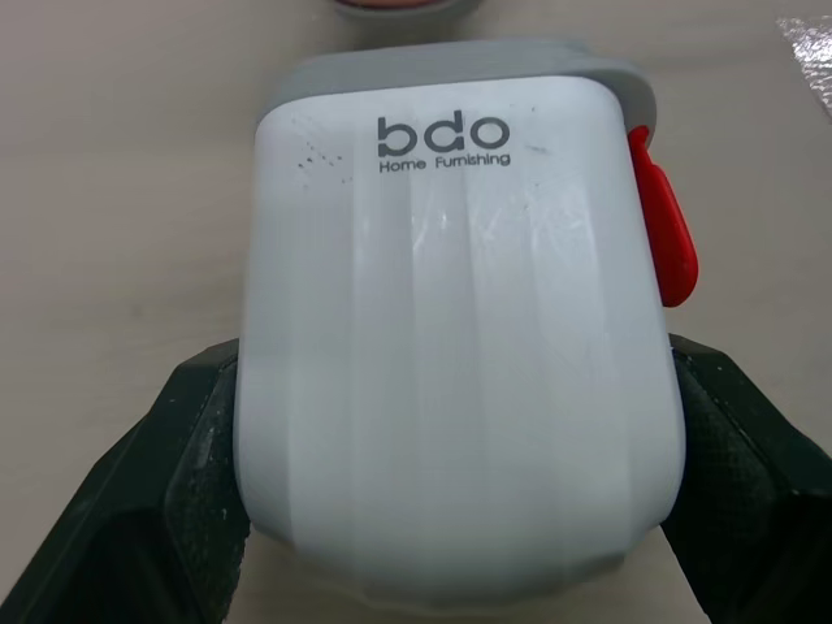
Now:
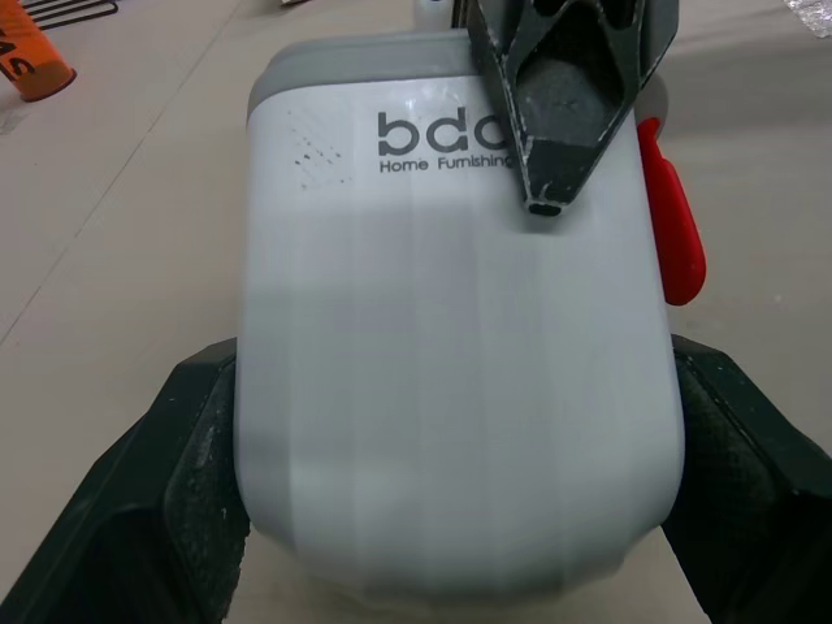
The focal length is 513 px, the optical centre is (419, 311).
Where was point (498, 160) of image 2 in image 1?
moved
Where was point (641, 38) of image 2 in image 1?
moved
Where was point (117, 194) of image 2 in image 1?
out of view
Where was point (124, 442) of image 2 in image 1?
on the gripper
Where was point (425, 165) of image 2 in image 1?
moved
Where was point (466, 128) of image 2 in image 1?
moved
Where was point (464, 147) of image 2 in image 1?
moved
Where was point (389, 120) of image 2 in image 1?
moved
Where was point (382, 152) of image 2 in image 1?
moved
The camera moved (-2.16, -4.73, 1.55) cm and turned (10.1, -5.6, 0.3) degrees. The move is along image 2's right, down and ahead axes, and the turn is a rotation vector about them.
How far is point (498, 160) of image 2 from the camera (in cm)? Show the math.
Match in image 1: it moved, so can't triangulate
Depth ≈ 7.0 cm
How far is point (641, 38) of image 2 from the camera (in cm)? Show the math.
Match in image 1: it moved, so can't triangulate
Depth ≈ 6.7 cm
